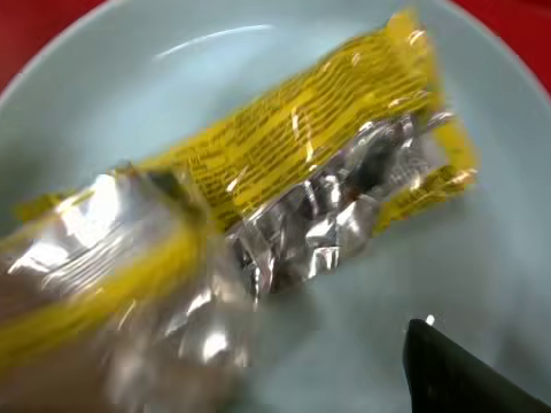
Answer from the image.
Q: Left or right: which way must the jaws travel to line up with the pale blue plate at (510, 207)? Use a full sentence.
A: To bring the tool in line with the pale blue plate at (510, 207), nudge it right.
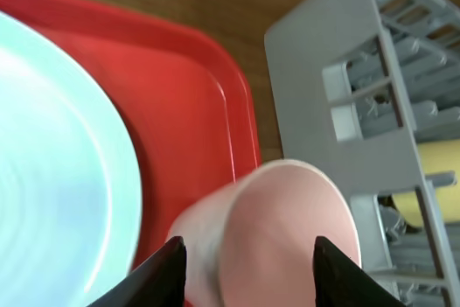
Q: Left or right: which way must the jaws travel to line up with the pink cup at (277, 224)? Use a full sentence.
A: To bring the tool in line with the pink cup at (277, 224), nudge it right.
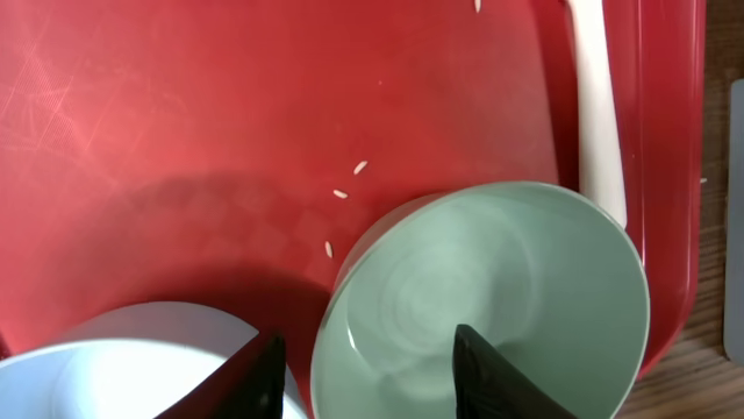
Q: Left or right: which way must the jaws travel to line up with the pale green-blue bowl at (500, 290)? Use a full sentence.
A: To bring the tool in line with the pale green-blue bowl at (500, 290), nudge it right.
